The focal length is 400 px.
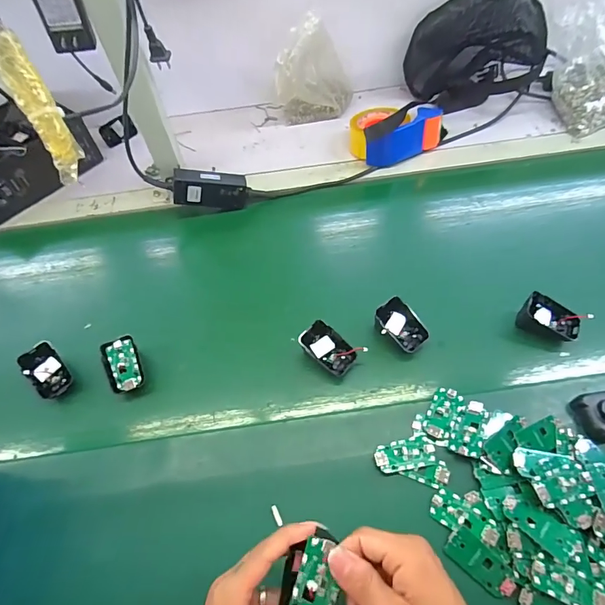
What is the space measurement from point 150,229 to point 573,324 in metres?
0.654

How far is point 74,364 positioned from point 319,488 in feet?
1.235

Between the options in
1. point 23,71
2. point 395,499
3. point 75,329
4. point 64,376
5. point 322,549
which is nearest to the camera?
point 23,71

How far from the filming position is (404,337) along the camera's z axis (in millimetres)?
510

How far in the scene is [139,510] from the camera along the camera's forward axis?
425 mm

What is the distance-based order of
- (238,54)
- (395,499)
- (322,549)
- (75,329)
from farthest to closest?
(238,54) → (75,329) → (395,499) → (322,549)

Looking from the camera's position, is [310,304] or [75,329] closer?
[75,329]

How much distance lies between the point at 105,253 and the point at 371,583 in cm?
58.1

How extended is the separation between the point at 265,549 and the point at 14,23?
1.115 meters

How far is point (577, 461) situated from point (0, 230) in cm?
91.5

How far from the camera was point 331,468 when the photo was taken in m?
0.433

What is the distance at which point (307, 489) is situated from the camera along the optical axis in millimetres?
423

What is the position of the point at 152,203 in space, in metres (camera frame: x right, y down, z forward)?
(-0.262, -0.174, 0.695)

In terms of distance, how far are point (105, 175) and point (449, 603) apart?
2.729ft

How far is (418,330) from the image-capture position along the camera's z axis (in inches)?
20.02

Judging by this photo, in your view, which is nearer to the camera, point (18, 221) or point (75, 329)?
point (75, 329)

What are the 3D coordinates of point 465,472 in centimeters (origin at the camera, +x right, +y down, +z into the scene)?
(17.3, 18.0, 42.1)

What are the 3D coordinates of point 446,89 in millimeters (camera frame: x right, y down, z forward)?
(286, -425, 790)

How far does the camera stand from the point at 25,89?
0.647 ft

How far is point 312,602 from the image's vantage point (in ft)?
0.929

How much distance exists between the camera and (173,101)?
32.59 inches

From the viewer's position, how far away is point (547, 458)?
0.409 meters

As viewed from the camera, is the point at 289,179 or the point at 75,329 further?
the point at 289,179
